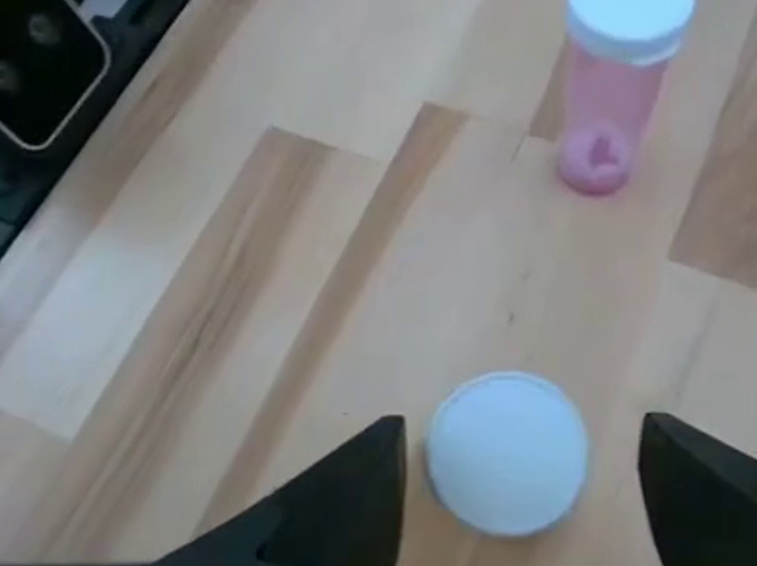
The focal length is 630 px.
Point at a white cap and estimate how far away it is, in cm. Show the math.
Pixel: (627, 18)
Edge pixels: (567, 24), (686, 24)
Apparent size = 686 - 567 = 119 px
Actual size ≈ 2.4 cm
Distance = focal length · actual size / apparent size = 630 · 2.4 / 119 = 12.7 cm
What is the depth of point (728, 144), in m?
0.19
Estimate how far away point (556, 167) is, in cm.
19.0
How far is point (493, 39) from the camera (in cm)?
20.8
